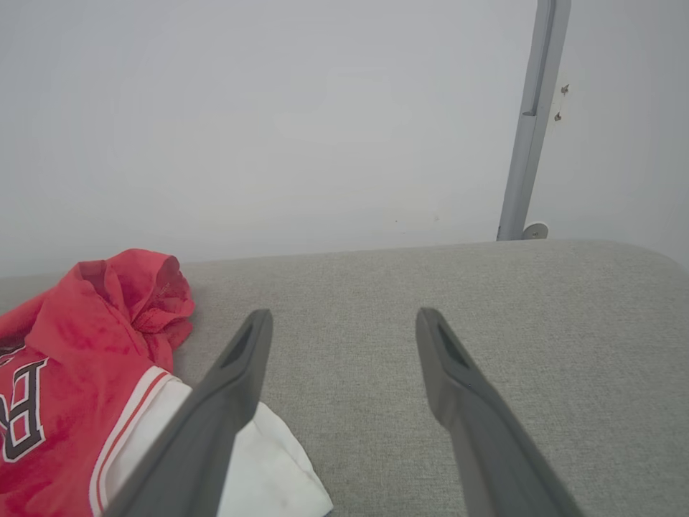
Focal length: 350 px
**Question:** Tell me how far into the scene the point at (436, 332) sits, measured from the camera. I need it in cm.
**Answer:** 9.3 cm

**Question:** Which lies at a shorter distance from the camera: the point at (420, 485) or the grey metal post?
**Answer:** The point at (420, 485)

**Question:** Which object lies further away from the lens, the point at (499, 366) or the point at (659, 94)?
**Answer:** The point at (659, 94)

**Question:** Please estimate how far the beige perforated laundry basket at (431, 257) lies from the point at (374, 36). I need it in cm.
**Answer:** No beige perforated laundry basket in view

